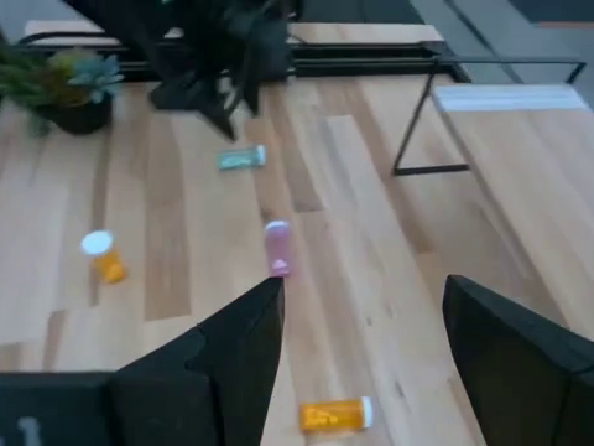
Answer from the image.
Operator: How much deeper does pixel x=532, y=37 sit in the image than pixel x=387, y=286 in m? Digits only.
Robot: 2.361
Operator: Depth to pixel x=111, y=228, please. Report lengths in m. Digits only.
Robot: 0.476
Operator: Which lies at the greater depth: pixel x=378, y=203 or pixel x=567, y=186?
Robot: pixel x=378, y=203
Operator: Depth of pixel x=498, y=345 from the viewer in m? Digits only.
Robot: 0.076
